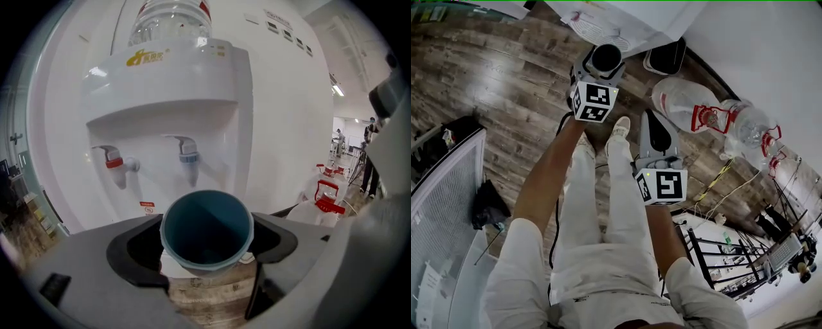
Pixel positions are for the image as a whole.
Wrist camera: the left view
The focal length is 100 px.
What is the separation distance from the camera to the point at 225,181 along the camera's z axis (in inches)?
6.87

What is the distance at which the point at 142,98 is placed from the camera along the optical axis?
97mm

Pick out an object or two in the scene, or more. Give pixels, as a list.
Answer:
- empty blue cup [206,228]
- white water dispenser [172,84]

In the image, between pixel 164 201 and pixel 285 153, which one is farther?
pixel 285 153

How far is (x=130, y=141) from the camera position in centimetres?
13.9

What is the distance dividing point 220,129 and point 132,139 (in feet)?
0.482

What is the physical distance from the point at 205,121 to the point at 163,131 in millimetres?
69

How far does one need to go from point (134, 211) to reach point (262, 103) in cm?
62.7

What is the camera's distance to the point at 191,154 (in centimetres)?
11.1

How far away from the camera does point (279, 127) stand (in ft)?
1.395

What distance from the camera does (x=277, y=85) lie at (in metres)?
0.354

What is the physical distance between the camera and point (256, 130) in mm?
416

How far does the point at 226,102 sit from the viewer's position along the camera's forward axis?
0.114m

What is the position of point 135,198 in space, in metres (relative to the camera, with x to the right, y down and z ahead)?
(-0.155, 0.074, 0.179)

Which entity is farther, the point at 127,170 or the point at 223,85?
the point at 127,170

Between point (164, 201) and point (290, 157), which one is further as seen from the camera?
point (290, 157)

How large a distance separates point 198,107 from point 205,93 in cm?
2.3

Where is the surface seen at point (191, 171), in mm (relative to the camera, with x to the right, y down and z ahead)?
(-18, 9, 120)
